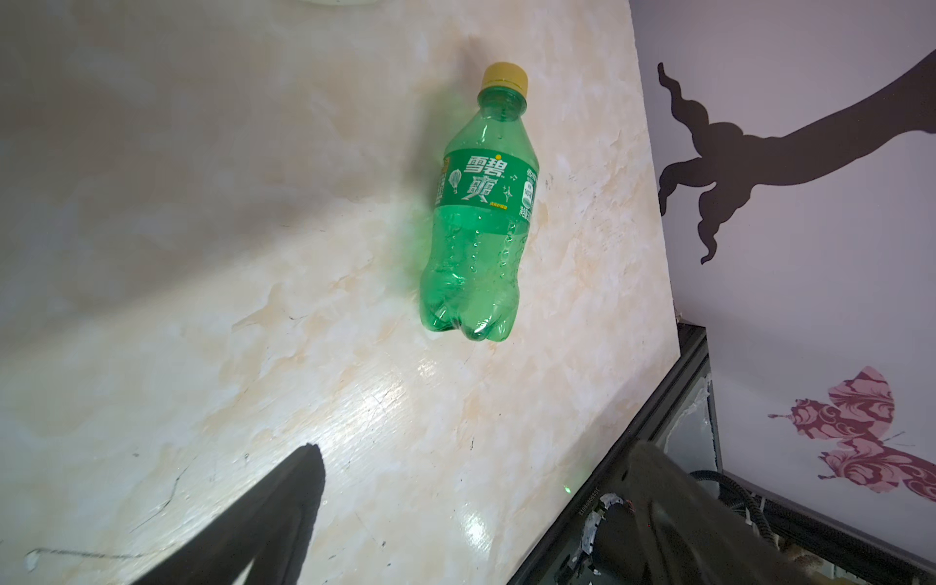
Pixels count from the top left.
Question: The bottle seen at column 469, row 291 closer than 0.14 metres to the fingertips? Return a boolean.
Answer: true

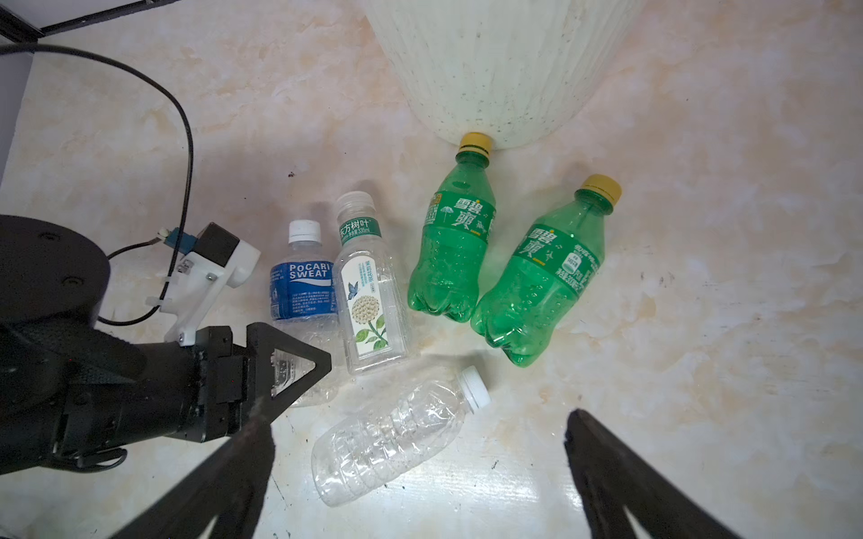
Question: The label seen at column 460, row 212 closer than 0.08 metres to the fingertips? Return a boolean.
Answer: false

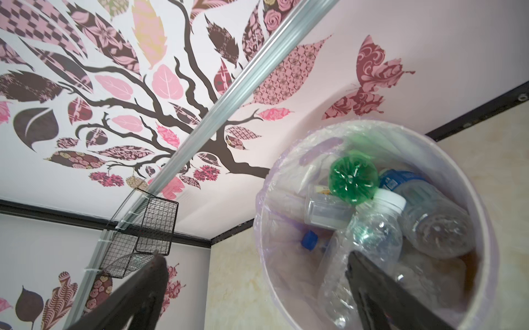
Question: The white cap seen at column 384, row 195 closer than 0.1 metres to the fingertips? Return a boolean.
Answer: false

